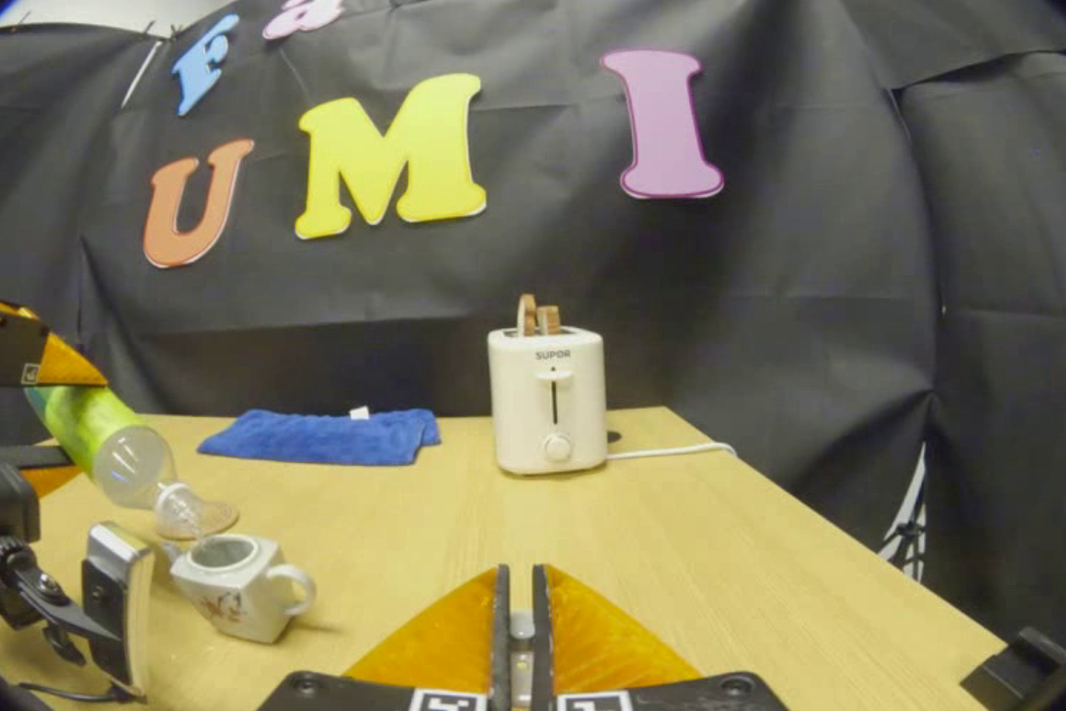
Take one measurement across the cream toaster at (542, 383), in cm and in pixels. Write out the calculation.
Physical size ≈ 12.4 cm
Edge pixels: (491, 388), (605, 379)
Apparent size = √((605 − 491)² + (388 − 379)²) = 114 px
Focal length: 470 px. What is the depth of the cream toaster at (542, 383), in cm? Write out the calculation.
Distance = focal length × physical size ÷ apparent size = 470 × 12.4 ÷ 114 = 51.1 cm
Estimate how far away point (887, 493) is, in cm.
67.0
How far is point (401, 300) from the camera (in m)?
0.769
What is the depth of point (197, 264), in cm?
81.0
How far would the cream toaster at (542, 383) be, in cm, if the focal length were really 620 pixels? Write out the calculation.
Distance = focal length × physical size ÷ apparent size = 620 × 12.4 ÷ 114 = 67.4 cm
